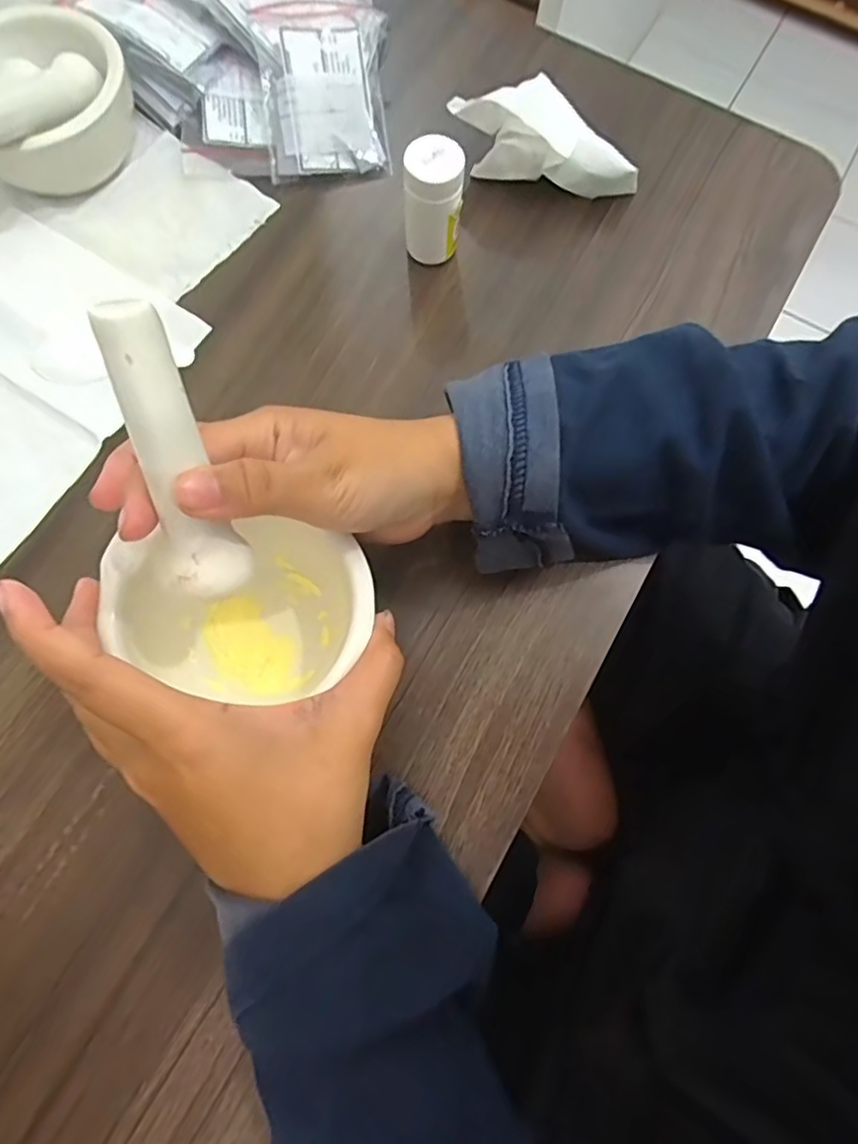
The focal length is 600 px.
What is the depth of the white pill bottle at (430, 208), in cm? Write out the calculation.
Endpoints: (434, 134), (434, 266)
Actual size ≈ 6.8 cm
Size in the image = 266 - 134 = 132 px
Depth = focal length * actual size / size in the image = 600 * 6.8 / 132 = 30.9 cm
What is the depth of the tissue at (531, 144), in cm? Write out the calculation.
Endpoints: (447, 103), (637, 189)
Actual size ≈ 11.5 cm
Size in the image = sqrt((637 - 447)^2 + (189 - 103)^2) = 209 px
Depth = focal length * actual size / size in the image = 600 * 11.5 / 209 = 33.0 cm
